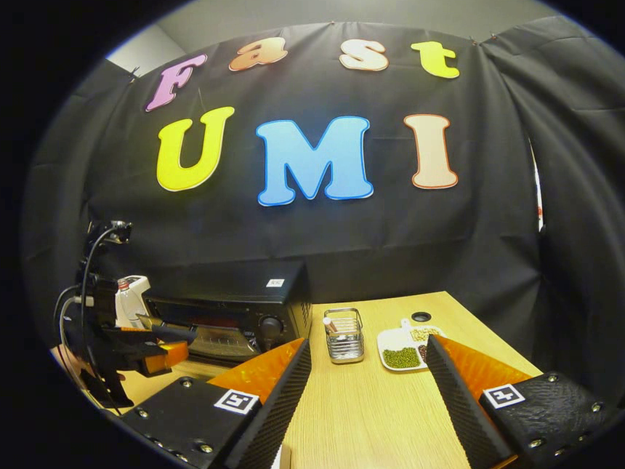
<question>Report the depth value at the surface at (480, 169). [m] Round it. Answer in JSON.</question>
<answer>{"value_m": 0.58}</answer>
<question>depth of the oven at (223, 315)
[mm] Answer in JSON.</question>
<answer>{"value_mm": 359}</answer>
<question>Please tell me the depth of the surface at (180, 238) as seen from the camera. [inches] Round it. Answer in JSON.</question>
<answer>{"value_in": 29}</answer>
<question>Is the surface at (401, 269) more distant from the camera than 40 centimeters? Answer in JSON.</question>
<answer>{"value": true}</answer>
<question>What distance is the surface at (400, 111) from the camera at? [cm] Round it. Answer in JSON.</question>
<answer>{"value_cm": 61}</answer>
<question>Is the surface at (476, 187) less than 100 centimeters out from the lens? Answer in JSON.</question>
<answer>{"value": true}</answer>
